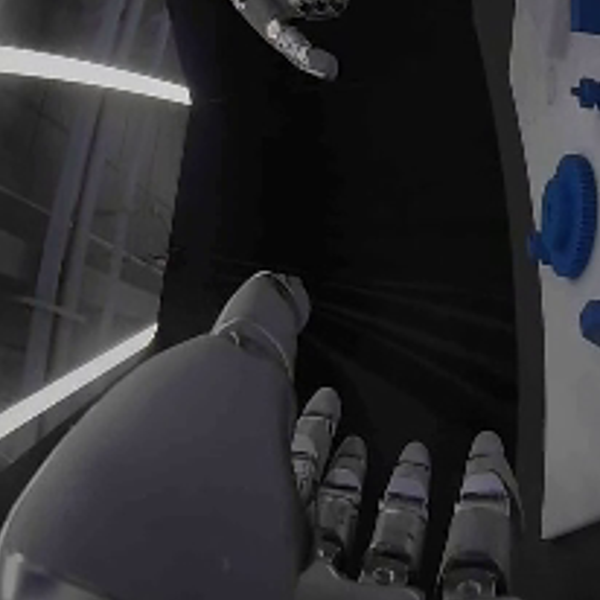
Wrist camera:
From the camera's viewpoint, the farther of the spot at pixel <45, 120> and the spot at pixel <187, 193> is the spot at pixel <45, 120>.
Seen from the camera, the spot at pixel <219, 222> lies at a depth of 1.5 m.
Along the camera's viewing axis, the spot at pixel <16, 97> is 1.9 m out.
The spot at pixel <45, 182> is at a depth of 2.1 m.
Looking through the camera, the spot at pixel <528, 473> is about 0.2 m away.
